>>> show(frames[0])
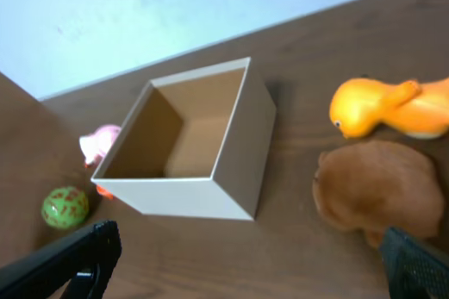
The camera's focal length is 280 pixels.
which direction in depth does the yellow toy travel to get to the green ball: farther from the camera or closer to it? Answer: farther
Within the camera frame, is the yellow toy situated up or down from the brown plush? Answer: up
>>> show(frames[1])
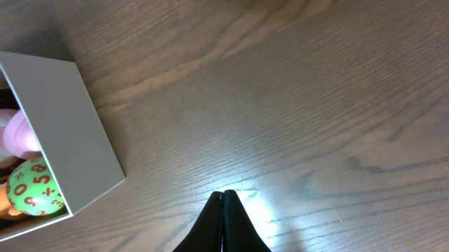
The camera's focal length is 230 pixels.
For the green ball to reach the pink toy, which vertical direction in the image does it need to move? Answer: up
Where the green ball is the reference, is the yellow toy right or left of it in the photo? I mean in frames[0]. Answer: right
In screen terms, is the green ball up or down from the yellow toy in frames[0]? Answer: down
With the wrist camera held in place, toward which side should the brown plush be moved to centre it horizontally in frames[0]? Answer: left
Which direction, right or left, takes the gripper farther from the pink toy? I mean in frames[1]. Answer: right
